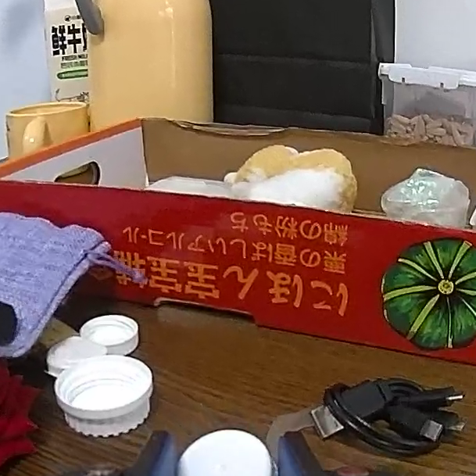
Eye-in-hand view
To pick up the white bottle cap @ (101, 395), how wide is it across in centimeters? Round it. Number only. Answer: 4
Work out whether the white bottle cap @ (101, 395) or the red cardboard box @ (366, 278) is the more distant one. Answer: red cardboard box
